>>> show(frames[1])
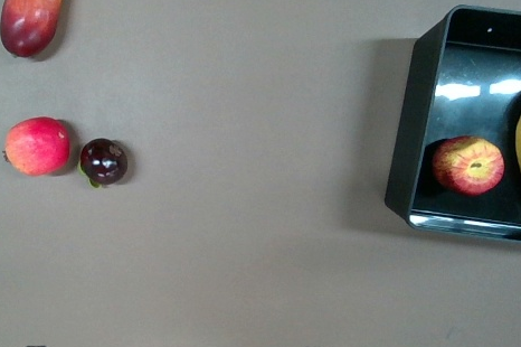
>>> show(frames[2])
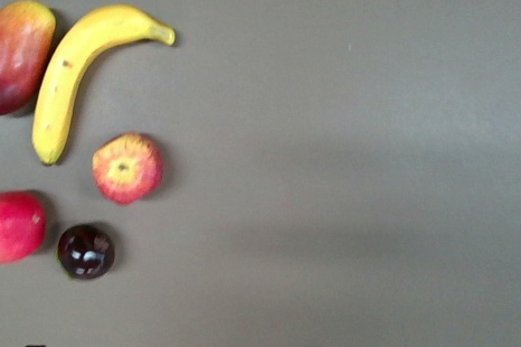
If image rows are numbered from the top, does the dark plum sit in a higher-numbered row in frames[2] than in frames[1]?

yes

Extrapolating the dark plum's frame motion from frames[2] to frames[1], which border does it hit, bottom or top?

top

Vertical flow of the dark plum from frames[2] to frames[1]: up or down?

up

